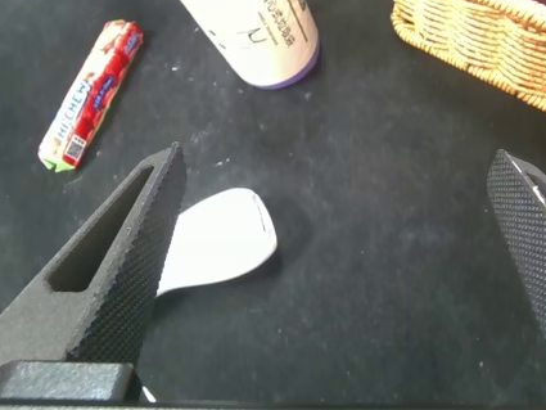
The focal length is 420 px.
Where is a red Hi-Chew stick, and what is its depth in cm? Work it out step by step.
Location: (86, 102)
Edge pixels: (52, 168), (130, 22)
Apparent size = sqrt((130 - 52)**2 + (168 - 22)**2) = 166 px
Actual size ~ 13.2 cm
Distance from the camera = focal length * actual size / apparent size = 420 * 13.2 / 166 = 33.4 cm
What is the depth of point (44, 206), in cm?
31.7
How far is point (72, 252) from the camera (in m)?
0.086
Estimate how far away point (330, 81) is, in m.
0.280
